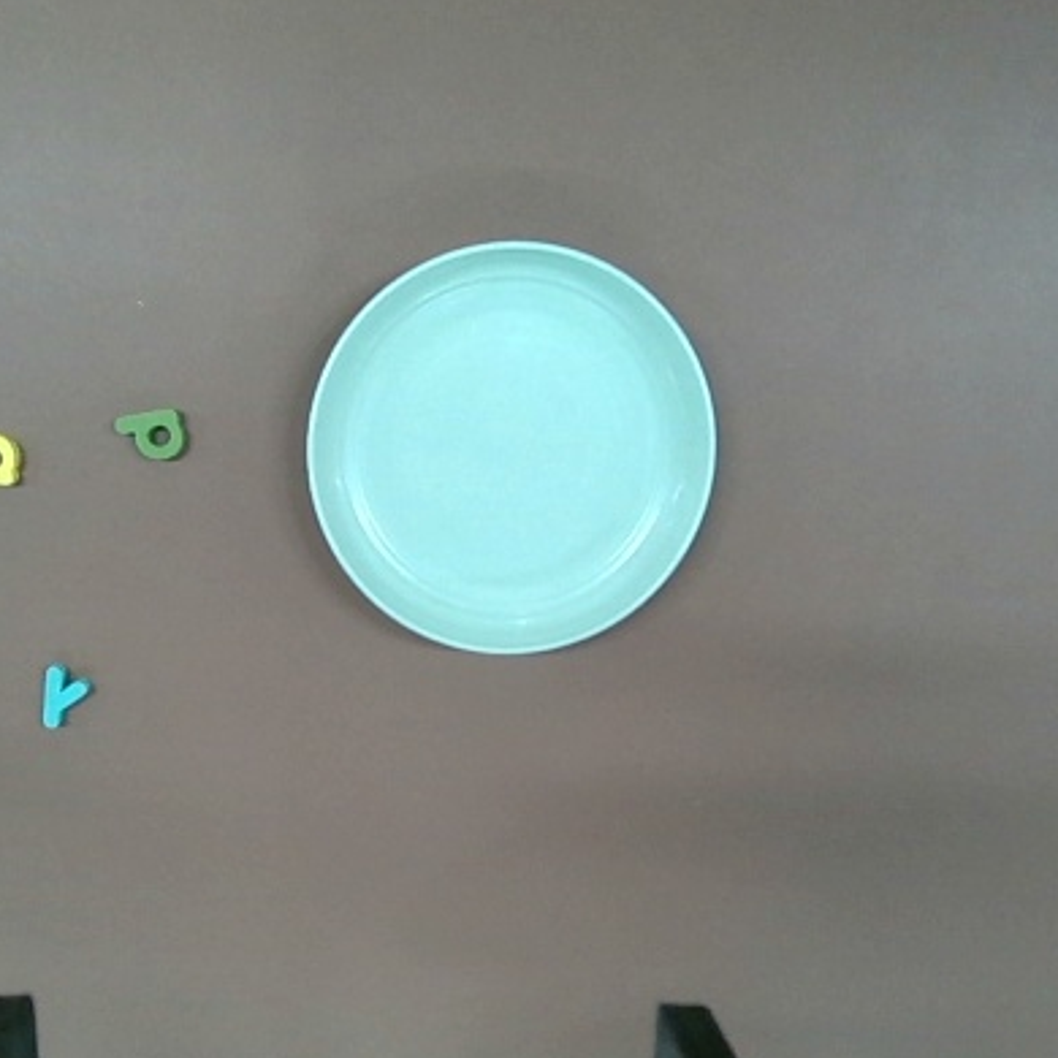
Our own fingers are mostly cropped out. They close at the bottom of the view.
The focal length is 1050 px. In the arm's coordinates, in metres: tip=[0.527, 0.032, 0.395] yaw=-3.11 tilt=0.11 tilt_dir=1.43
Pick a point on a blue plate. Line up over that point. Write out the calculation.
Blue plate: pixel (511, 421)
Where the gripper would land: (409, 595)
Offset right in the image ≈ 0.052 m
Offset up in the image ≈ 0.086 m
Image right, in the arm's axes = (cos(yaw), sin(yaw)) = (cos(-3.11), sin(-3.11)) = (-1.000, -0.032)
Image up, in the arm's axes = (-sin(yaw), cos(yaw)) = (0.032, -1.000)
Move = offset right * image right + offset up * image up = 0.052 * (-1.000, -0.032) + 0.086 * (0.032, -1.000) = (-0.049, -0.088) m
New position = tip + move = (0.527, 0.032) + (-0.049, -0.088) = (0.478, -0.056) m
Length of the move = sqrt((-0.049)^2 + (-0.088)^2) = 0.101 m
Already lined up (within 0.02 m)? 0.101 >= 0.02, so no
